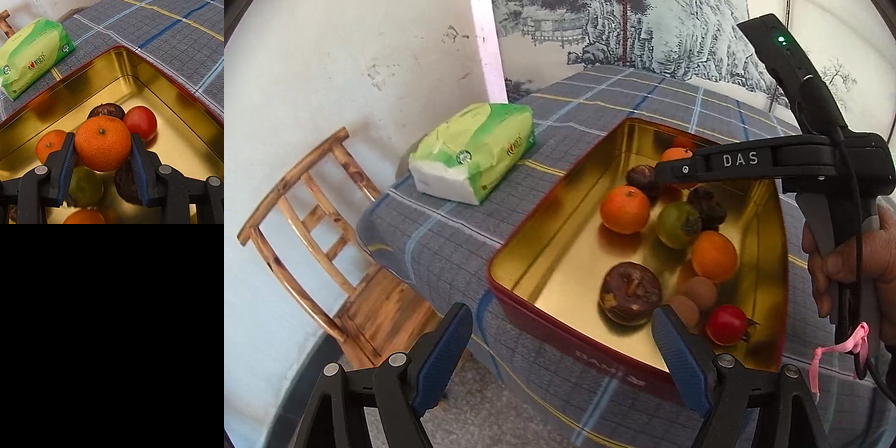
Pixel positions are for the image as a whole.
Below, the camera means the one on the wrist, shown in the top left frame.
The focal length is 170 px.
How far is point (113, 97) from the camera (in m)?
0.194
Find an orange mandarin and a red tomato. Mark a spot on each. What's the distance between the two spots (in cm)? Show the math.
Orange mandarin: pixel (102, 142), depth ≈ 9.9 cm
Red tomato: pixel (141, 122), depth ≈ 13.5 cm
Offset across the image ≈ 3.2 cm
Depth offset = 13.5 - 9.9 = 3.6 cm
Distance = √(offset across the image² + depth offset²) = √(3.2² + 3.6²) = 4.8 cm
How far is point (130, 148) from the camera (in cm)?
10.4
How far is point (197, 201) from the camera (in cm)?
6.1
